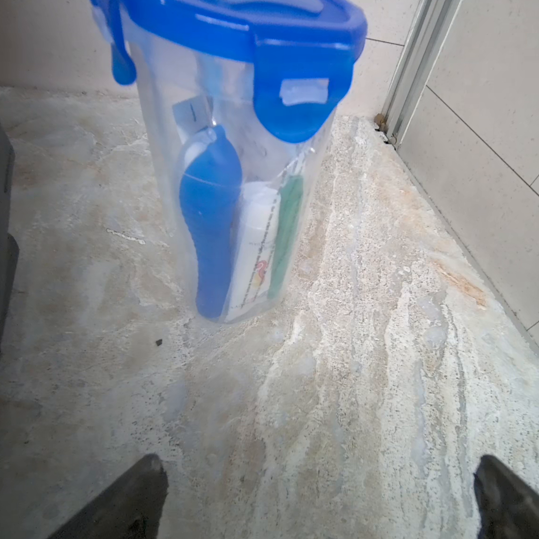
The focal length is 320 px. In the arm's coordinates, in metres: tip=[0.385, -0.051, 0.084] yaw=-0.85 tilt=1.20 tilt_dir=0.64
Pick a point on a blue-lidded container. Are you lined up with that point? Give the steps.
Blue-lidded container: at (238, 61)
Where the gripper would land if it went straight down: (279, 514)
Error right in the image ≈ -0.033 m
Error up in the image ≈ 0.077 m
Image right, in the arm's axes = (cos(yaw), sin(yaw)) = (cos(-0.85), sin(-0.85)) = (0.660, -0.751)
Image up, in the arm's axes = (-sin(yaw), cos(yaw)) = (0.751, 0.660)
Move = error right × image right + error up × image up = -0.033 × (0.660, -0.751) + 0.077 × (0.751, 0.660) = (0.036, 0.076) m
Target = tip + move = (0.385, -0.051) + (0.036, 0.076) = (0.421, 0.025) m
Length of the move = √(0.036² + 0.076²) = 0.084 m
Lined up (within 0.02 m)? 0.084 ≥ 0.02, so no
